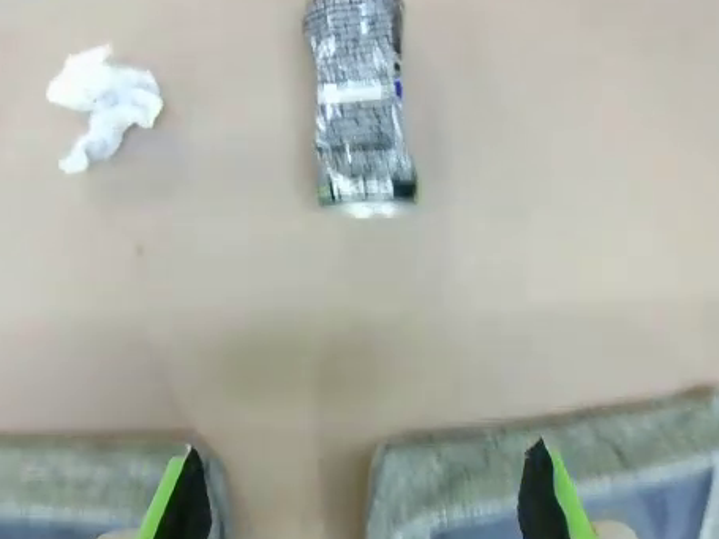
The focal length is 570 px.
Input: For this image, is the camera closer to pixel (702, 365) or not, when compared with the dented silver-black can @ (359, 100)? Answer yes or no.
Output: no
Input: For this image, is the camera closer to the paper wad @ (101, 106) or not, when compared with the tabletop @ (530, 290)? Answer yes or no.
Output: yes
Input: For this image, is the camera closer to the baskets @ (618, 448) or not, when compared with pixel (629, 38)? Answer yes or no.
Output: yes
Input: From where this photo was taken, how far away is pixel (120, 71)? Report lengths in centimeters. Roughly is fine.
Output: Its depth is about 26 centimeters.
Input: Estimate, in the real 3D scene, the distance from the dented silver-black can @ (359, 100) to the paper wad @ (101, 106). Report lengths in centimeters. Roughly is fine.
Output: Somewhere around 13 centimeters.
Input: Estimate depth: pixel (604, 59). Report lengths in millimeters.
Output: Somewhere near 316 millimeters.
